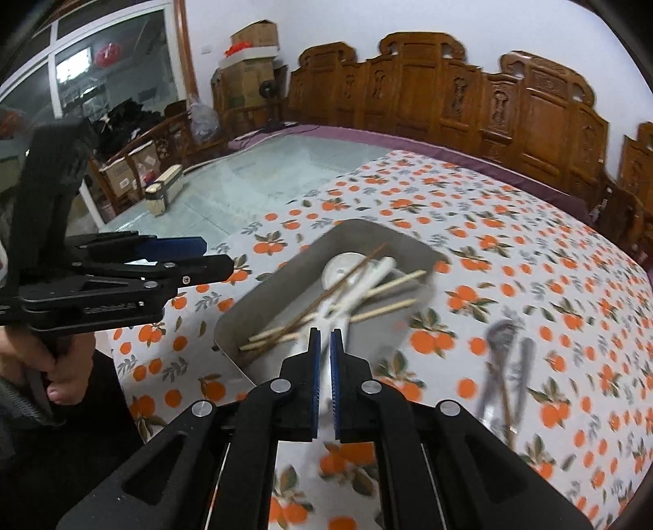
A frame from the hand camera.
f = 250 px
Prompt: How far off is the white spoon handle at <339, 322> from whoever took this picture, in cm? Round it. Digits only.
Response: 23

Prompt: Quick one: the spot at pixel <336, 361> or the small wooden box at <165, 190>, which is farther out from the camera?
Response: small wooden box at <165, 190>

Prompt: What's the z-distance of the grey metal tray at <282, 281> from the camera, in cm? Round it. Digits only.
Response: 25

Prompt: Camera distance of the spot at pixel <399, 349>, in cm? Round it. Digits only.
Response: 23

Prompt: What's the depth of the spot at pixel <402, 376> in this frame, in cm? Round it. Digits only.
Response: 21

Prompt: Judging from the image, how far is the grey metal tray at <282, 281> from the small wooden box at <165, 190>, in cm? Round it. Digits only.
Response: 50

